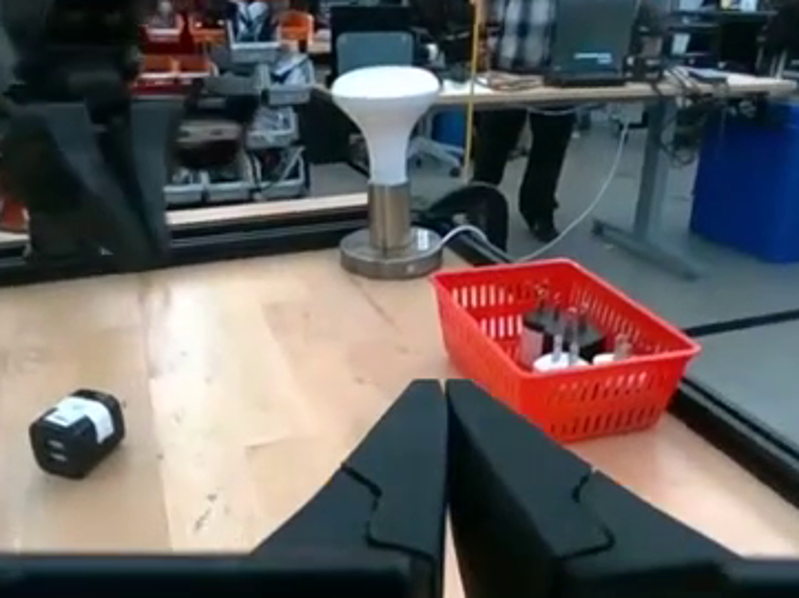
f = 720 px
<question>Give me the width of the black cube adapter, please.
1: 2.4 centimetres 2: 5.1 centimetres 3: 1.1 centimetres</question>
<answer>2: 5.1 centimetres</answer>
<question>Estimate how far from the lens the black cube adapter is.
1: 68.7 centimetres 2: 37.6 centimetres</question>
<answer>2: 37.6 centimetres</answer>
